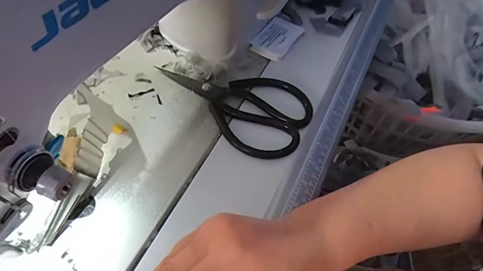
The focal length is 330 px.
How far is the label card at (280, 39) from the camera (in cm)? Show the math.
Endpoints: (289, 21), (261, 56)
True size ≈ 5.9 cm
Size in the image = √((289 − 261)² + (56 − 21)²) = 45 px
Distance = focal length × true size ÷ size in the image = 330 × 5.9 ÷ 45 = 43.3 cm
